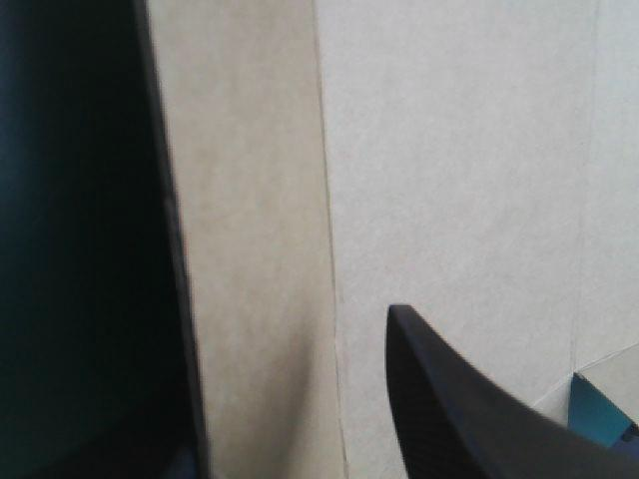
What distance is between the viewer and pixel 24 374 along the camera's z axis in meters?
0.12

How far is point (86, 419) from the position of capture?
125 millimetres

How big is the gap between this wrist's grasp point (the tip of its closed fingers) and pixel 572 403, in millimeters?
243

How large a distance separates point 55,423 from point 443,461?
0.10 metres

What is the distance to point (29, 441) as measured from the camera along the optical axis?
0.12 metres

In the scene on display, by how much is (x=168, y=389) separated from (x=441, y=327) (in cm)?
15.0

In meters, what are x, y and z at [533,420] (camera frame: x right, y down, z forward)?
(0.031, 0.029, 0.071)

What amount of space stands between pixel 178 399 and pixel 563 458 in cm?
5.5

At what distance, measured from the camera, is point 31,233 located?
11.1cm

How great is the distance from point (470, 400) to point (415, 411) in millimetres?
18

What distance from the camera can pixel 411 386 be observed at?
3.70 inches

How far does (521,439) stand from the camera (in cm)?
6.5

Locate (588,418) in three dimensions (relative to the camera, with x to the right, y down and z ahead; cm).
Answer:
(15.7, 11.8, 28.8)

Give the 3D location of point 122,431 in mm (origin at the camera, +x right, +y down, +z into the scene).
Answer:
(-27, 31, 71)

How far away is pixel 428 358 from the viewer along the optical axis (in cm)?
9.0

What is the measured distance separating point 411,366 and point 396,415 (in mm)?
21

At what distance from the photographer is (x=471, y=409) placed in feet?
0.24

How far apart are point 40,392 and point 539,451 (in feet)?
0.36

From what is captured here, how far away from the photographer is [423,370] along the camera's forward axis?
0.09 meters
